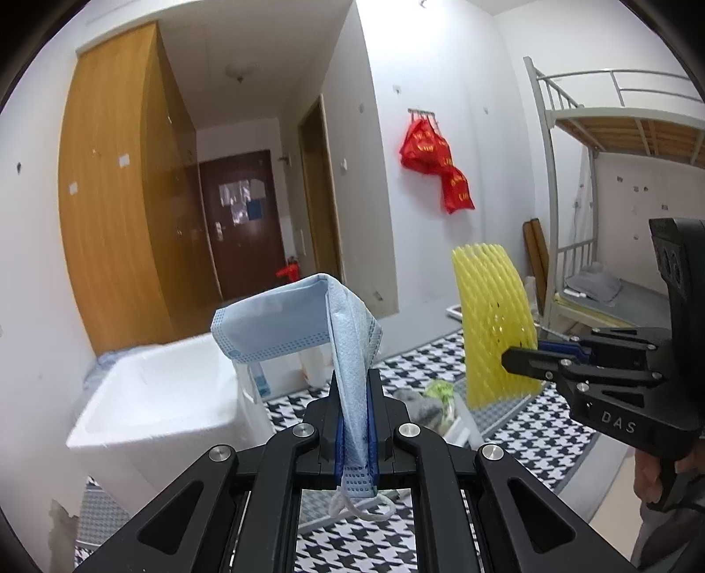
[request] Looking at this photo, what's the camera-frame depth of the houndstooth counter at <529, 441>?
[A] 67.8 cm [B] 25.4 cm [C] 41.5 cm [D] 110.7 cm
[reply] B
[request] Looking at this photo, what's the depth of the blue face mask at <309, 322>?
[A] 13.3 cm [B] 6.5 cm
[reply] A
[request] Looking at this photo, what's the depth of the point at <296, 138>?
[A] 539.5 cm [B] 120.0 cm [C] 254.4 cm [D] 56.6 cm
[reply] C
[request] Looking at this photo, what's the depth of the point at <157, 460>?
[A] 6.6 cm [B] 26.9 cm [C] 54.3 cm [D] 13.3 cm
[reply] D
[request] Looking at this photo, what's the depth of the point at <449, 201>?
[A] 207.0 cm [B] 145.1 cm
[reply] B
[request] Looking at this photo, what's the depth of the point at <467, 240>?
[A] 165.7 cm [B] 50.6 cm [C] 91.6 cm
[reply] A
